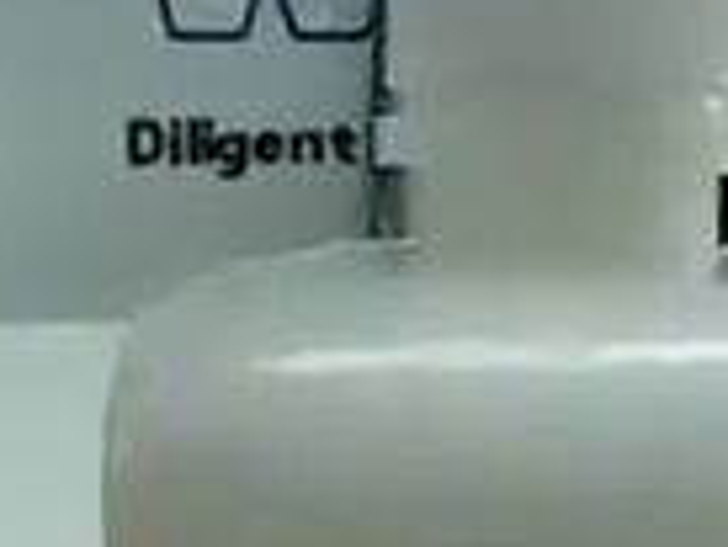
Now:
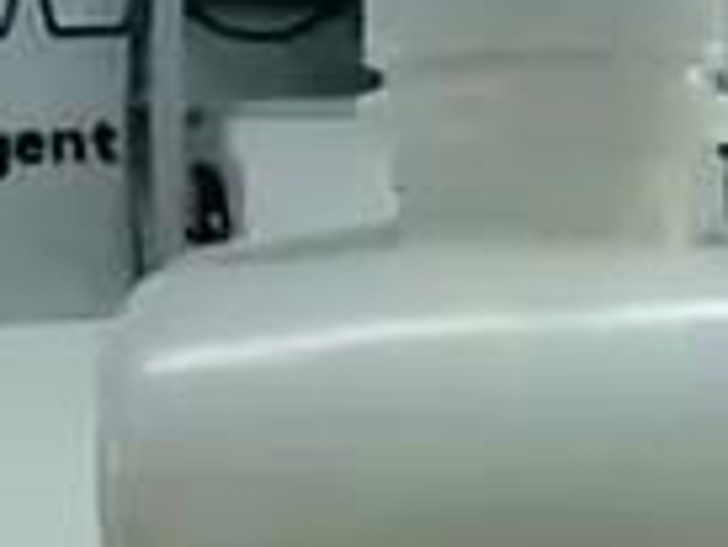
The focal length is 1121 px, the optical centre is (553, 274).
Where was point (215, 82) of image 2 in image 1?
hidden
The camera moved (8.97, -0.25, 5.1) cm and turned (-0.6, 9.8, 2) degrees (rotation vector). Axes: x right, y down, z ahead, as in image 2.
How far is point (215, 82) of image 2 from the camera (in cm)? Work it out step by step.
In image 1: hidden, so can't triangulate
Depth by eye ≈ 239.9 cm
